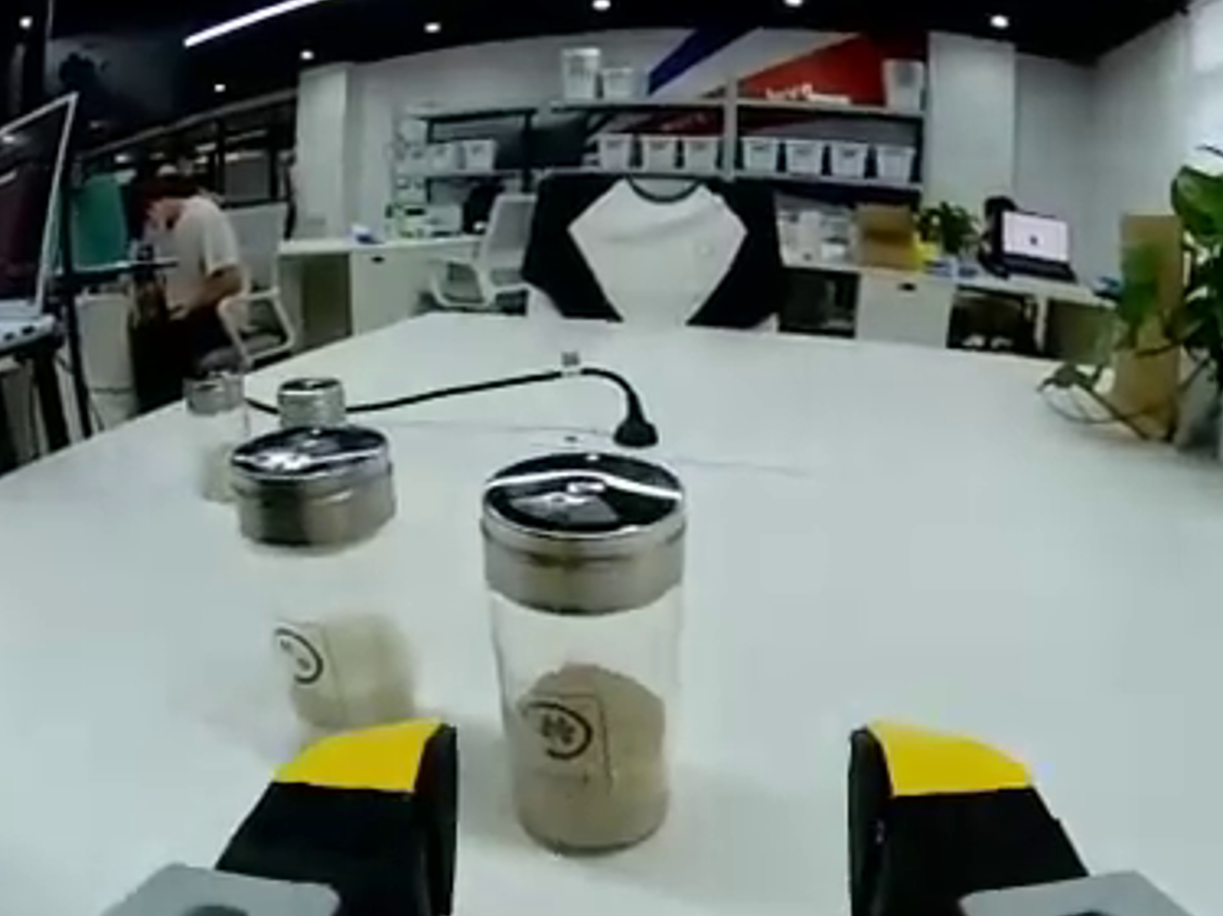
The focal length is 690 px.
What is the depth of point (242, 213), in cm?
220.3
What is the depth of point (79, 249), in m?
1.313
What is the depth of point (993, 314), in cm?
332.1
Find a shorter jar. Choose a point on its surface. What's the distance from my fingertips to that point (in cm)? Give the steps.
Where the fingertips would meet: at (710, 703), depth ≈ 12.8 cm
Shorter jar: at (582, 523), depth ≈ 16.1 cm
Forward = object depth - fingertip depth = 16.1 - 12.8 = 3.3 cm
Right of the fingertips ≈ -2.8 cm
Down from the fingertips ≈ -3.1 cm
Distance = √(forward² + right² + down²) = √(3.3² + (-2.8)² + (-3.1)²) = 5.3 cm
